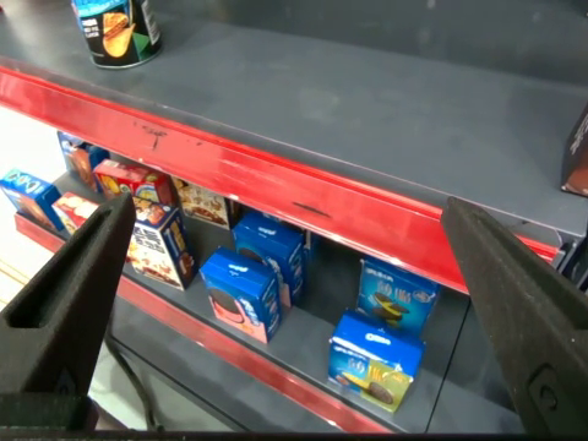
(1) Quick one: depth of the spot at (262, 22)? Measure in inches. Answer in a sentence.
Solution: Measured from the camera, the spot at (262, 22) is 15.5 inches away.
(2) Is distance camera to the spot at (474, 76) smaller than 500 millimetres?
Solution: Yes
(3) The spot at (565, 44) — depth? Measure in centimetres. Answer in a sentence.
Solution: The spot at (565, 44) sits 33.1 centimetres from the camera.
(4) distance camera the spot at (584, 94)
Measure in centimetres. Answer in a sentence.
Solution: Measured from the camera, the spot at (584, 94) is 28.4 centimetres away.
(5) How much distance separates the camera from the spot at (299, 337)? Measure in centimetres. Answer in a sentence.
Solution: The distance between the lens and the spot at (299, 337) is 59.2 centimetres.
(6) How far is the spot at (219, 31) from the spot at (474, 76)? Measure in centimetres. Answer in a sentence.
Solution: Measured in 3D, the distance from the spot at (219, 31) to the spot at (474, 76) is 23.5 centimetres.
